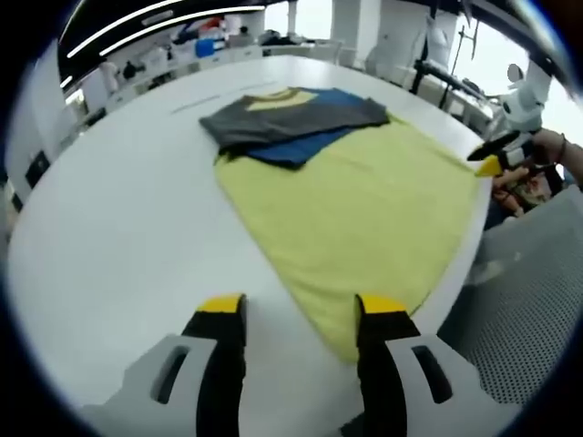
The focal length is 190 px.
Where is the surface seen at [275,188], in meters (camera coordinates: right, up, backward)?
(-0.023, 0.025, -0.185)

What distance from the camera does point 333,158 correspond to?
0.218 metres

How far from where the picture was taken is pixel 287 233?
155 millimetres

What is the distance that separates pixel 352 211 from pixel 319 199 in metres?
0.033

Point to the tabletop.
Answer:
[118,227]

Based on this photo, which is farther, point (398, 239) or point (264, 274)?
point (398, 239)

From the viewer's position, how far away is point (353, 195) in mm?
184

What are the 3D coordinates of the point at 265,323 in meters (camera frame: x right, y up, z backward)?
(-0.022, -0.073, -0.113)

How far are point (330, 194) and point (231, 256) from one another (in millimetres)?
105

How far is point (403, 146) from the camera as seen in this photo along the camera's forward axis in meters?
0.253

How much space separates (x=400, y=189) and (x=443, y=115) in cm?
49.8

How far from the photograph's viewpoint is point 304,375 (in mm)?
92

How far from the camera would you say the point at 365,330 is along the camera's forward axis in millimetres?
73

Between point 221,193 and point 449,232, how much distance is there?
0.241 meters

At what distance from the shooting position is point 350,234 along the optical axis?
0.157 metres

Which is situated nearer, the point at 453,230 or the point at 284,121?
the point at 453,230

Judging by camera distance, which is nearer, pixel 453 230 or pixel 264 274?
pixel 264 274

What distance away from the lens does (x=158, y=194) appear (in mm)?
179
